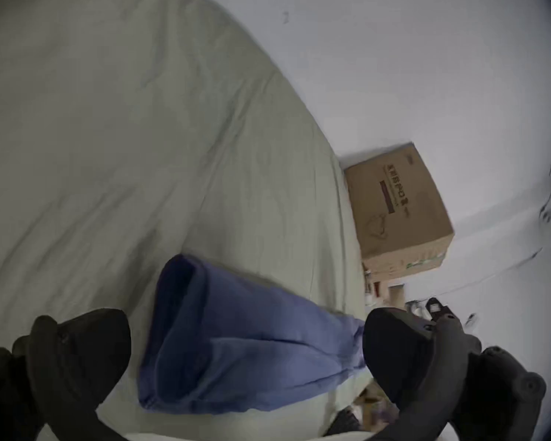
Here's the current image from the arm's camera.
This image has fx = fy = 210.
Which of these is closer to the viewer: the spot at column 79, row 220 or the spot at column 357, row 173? The spot at column 79, row 220.
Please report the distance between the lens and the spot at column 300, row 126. ~63.0 centimetres.
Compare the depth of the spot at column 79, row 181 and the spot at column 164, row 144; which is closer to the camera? The spot at column 79, row 181.
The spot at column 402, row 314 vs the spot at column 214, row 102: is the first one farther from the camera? No.
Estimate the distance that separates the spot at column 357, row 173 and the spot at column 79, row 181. ~131.9 centimetres.
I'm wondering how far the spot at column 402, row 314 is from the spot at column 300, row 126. ~65.3 centimetres.
